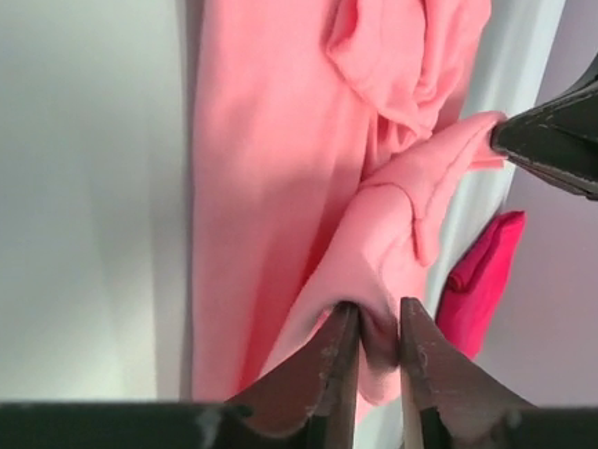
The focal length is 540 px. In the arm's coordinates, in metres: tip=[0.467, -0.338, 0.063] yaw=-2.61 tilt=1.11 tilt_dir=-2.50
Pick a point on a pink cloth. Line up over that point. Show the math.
Pink cloth: at (345, 15)
Going straight down, the gripper lands at: (253, 255)
Error right in the image ≈ 0.056 m
Error up in the image ≈ 0.052 m
Image right, in the arm's axes = (cos(yaw), sin(yaw)) = (cos(-2.61), sin(-2.61)) = (-0.862, -0.507)
Image up, in the arm's axes = (-sin(yaw), cos(yaw)) = (0.507, -0.862)
Move = error right * image right + error up * image up = 0.056 * (-0.862, -0.507) + 0.052 * (0.507, -0.862) = (-0.022, -0.073) m
Goal = tip + move = (0.467, -0.338) + (-0.022, -0.073) = (0.445, -0.411) m
Distance to move = sqrt((-0.022)^2 + (-0.073)^2) = 0.076 m
Lined up already (within 0.02 m)? 0.076 >= 0.02, so no
